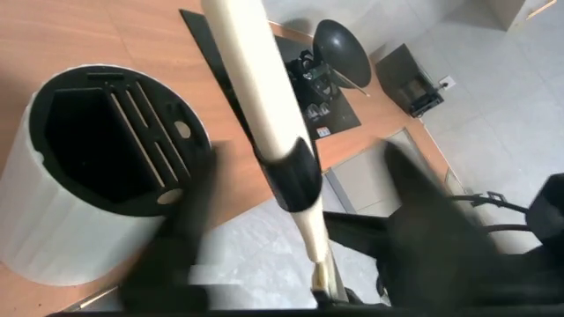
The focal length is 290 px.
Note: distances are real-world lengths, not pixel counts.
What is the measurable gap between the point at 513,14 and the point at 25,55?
1777 millimetres

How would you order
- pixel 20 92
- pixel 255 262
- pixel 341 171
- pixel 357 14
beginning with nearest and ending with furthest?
1. pixel 20 92
2. pixel 357 14
3. pixel 255 262
4. pixel 341 171

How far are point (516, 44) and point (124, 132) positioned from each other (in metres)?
1.964

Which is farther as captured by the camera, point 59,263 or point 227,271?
point 227,271

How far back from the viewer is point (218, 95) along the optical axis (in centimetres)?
64.1

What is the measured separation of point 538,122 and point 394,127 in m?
0.830

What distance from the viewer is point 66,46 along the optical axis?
416mm

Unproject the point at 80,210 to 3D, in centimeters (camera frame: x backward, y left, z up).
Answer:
(-18.3, 13.2, -3.2)

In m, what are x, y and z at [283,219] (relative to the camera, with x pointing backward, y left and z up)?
(-1.771, -0.010, -0.360)

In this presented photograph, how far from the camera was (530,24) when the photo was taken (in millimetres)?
1445

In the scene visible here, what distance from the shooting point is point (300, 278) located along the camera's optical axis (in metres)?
1.696

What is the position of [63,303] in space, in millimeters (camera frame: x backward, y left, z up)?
(-283, 223, -144)

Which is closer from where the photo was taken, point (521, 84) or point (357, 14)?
point (357, 14)

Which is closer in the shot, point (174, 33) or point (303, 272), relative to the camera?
point (174, 33)

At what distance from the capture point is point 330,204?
2077 millimetres

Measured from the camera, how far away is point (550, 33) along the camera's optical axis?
1413mm

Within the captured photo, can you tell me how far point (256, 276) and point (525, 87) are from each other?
1.751 m

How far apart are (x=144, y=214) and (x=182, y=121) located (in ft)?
0.301

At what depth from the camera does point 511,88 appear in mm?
1534

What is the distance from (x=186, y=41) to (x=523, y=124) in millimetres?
1793

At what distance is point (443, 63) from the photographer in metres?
1.657

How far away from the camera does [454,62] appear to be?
1.633 m

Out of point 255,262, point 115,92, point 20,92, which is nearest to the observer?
point 115,92
